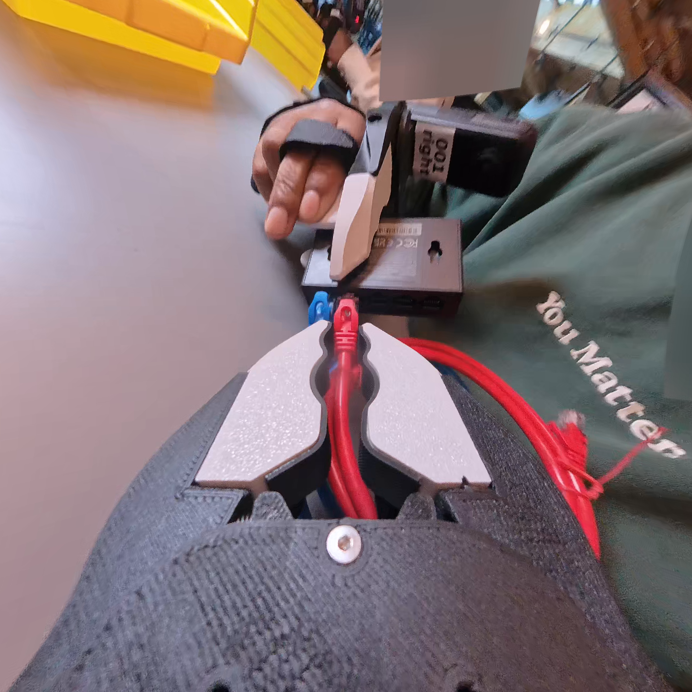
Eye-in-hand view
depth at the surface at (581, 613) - 45 mm
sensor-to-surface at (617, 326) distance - 203 mm
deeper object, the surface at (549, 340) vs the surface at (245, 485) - The surface at (549, 340)
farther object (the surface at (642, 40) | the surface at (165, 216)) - The surface at (642, 40)
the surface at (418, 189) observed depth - 370 mm
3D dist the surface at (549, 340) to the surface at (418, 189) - 252 mm
